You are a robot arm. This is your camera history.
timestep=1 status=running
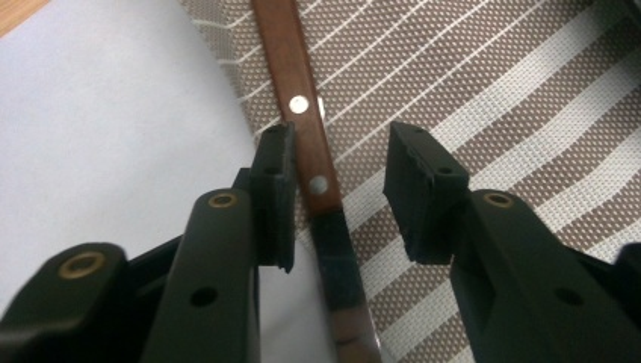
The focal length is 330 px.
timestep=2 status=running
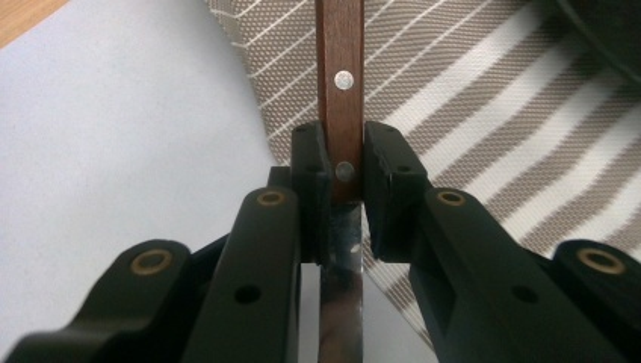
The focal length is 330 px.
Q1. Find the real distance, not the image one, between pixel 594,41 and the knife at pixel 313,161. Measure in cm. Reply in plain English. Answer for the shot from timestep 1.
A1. Measured point to point, pixel 594,41 and the knife at pixel 313,161 are 11 centimetres apart.

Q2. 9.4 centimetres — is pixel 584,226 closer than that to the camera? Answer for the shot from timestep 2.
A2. No

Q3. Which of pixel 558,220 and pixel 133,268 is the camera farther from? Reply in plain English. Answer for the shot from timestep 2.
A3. Of pixel 558,220 and pixel 133,268, the more distant from the viewpoint is pixel 558,220.

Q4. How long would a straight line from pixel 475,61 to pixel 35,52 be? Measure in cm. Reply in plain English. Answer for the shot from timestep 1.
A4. The direct distance between pixel 475,61 and pixel 35,52 works out to 16 centimetres.

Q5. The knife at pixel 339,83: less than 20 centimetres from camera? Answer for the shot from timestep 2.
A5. Yes

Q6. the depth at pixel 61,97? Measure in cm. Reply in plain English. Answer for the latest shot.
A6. The estimated depth of pixel 61,97 from the camera is 14 centimetres.

